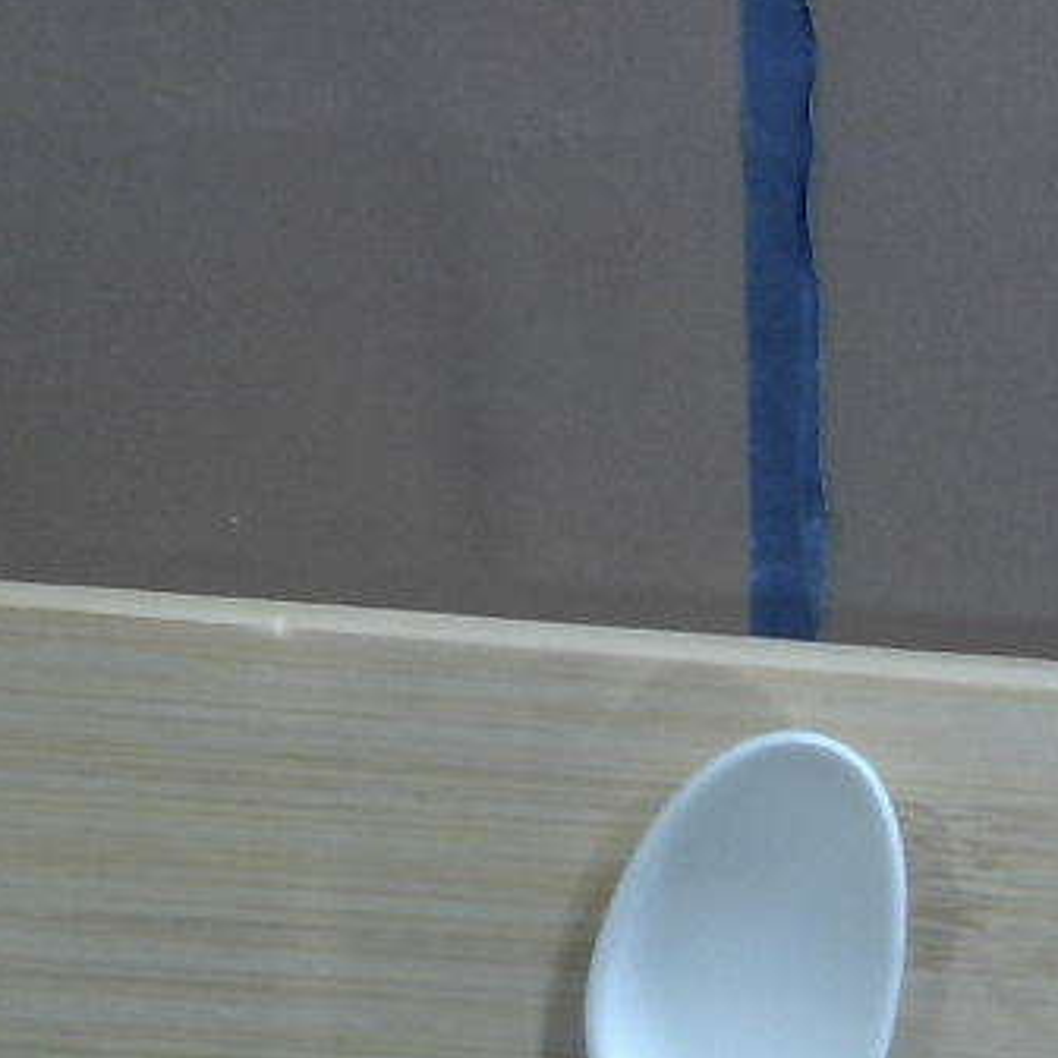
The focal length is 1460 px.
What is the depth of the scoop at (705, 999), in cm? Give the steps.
Physical size ≈ 3.4 cm
Opposite edges: (587, 999), (898, 999)
Apparent size = 898 − 587 = 311 px
Depth = focal length × physical size / apparent size = 1460 × 3.4 / 311 = 16.0 cm
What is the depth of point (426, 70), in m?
0.182
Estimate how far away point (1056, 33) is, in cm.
18.3
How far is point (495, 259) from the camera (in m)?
0.182
